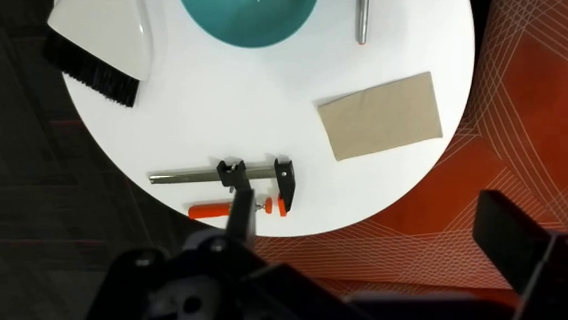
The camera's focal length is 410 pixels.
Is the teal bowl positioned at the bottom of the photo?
No, the teal bowl is at the top of the photo.

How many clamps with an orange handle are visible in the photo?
There is one clamp with an orange handle.

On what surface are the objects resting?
A round white tabletop

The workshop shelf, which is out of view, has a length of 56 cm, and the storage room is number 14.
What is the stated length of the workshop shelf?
56 cm

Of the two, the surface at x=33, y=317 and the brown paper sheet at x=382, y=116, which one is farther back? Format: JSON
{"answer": "surface at x=33, y=317"}

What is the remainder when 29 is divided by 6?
The remainder is 5

